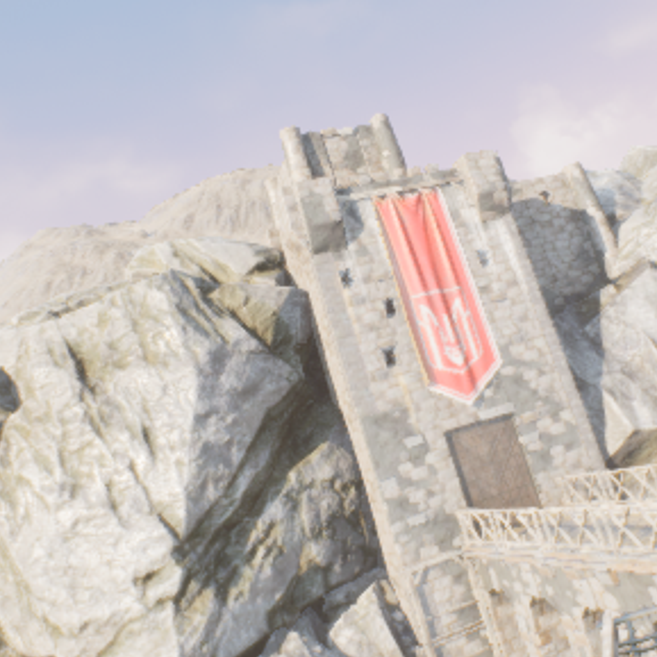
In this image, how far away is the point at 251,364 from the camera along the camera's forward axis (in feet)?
90.2

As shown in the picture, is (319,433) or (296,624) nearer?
(296,624)

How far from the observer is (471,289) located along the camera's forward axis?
95.8 ft

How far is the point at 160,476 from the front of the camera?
24.8 metres

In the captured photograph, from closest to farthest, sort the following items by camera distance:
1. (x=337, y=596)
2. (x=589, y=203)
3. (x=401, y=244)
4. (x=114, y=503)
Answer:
(x=114, y=503) → (x=337, y=596) → (x=401, y=244) → (x=589, y=203)

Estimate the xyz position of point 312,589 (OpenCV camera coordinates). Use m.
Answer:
(-0.49, 8.94, 26.32)

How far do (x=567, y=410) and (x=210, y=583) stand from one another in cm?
1480

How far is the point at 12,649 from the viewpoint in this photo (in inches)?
988

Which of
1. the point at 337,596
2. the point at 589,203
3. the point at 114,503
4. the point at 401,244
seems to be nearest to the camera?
the point at 114,503

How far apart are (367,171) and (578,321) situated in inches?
488

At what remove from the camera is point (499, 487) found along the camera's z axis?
27722 mm

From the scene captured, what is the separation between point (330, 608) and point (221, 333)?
10582 millimetres

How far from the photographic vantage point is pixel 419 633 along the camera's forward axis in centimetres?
2588

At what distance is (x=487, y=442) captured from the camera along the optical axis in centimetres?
2806

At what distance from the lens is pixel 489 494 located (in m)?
27.6

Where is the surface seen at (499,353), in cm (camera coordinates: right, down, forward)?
(679, 89, 2876)

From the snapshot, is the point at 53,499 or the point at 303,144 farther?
the point at 303,144

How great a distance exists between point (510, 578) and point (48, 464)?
15.8 meters

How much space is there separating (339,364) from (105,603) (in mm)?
10977

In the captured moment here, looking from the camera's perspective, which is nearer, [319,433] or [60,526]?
[60,526]

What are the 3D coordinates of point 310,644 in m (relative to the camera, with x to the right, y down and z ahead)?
(-0.53, 10.18, 24.92)

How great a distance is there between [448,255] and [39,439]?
16752 mm

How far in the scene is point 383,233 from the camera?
28966 mm
